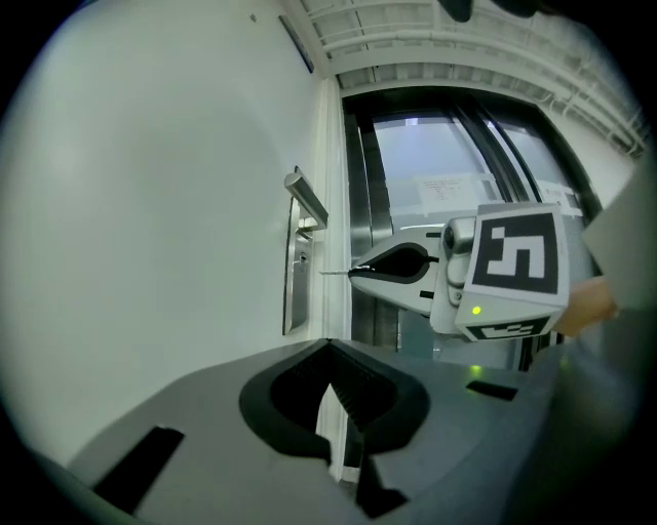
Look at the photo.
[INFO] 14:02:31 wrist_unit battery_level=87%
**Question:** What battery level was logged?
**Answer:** The logged battery level was 87%.

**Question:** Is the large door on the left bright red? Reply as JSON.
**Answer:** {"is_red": false, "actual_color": "white"}

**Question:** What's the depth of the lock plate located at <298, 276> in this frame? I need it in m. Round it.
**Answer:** 0.27 m

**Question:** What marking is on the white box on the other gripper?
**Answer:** A black-and-white square fiducial marker

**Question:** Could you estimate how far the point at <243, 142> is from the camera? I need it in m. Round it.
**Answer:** 0.16 m

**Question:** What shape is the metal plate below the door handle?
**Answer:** It is a tall, narrow rectangle.

